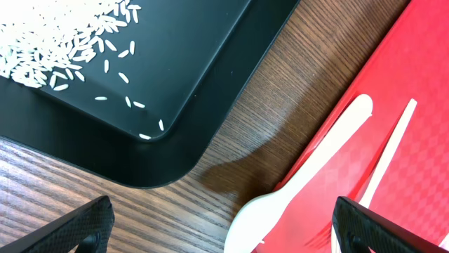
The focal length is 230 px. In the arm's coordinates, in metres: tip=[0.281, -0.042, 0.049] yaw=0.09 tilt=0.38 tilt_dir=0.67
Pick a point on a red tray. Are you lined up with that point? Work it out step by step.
Red tray: pixel (404, 73)
Where the gripper would land: (194, 155)
Offset right in the picture ≈ 0.179 m
Offset up in the picture ≈ 0.055 m
Picture right, in the arm's axes = (cos(yaw), sin(yaw)) = (cos(0.09), sin(0.09)) = (0.996, 0.090)
Picture up, in the arm's axes = (-sin(yaw), cos(yaw)) = (-0.090, 0.996)
Move = offset right * picture right + offset up * picture up = 0.179 * (0.996, 0.090) + 0.055 * (-0.090, 0.996) = (0.173, 0.071) m
Goal = tip + move = (0.281, -0.042) + (0.173, 0.071) = (0.454, 0.029) m
Distance to move = sqrt(0.173^2 + 0.071^2) = 0.187 m
Lined up (within 0.02 m)? 0.187 >= 0.02, so no
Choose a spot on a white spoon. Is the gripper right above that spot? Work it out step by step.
White spoon: pixel (256, 218)
Where the gripper would land: (194, 155)
Offset right in the picture ≈ 0.035 m
Offset up in the picture ≈ -0.037 m
Picture right, in the arm's axes = (cos(yaw), sin(yaw)) = (cos(0.09), sin(0.09)) = (0.996, 0.090)
Picture up, in the arm's axes = (-sin(yaw), cos(yaw)) = (-0.090, 0.996)
Move = offset right * picture right + offset up * picture up = 0.035 * (0.996, 0.090) + (-0.037) * (-0.090, 0.996) = (0.038, -0.034) m
Goal = tip + move = (0.281, -0.042) + (0.038, -0.034) = (0.319, -0.076) m
Distance to move = sqrt(0.038^2 + (-0.034)^2) = 0.051 m
Lined up (within 0.02 m)? 0.051 >= 0.02, so no
